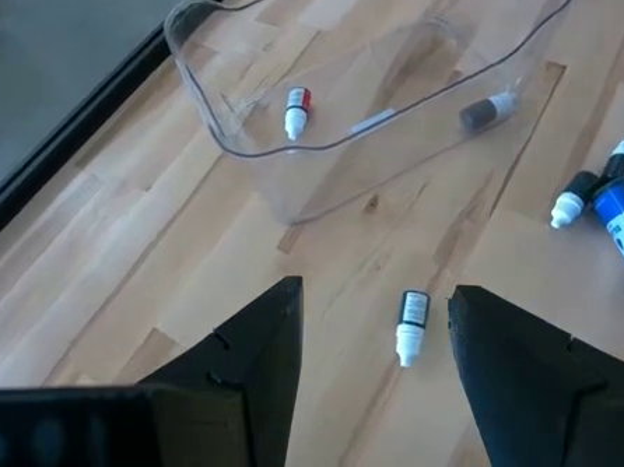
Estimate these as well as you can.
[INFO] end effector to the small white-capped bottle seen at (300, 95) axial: 31 centimetres
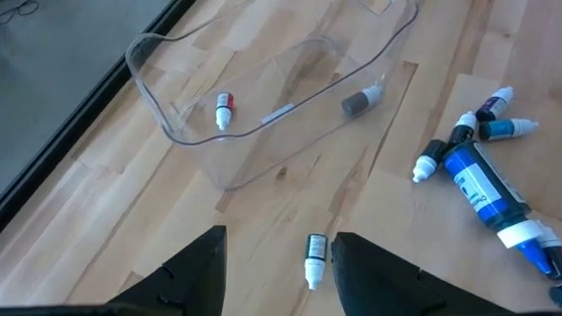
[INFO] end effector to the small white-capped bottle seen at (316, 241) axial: 17 centimetres
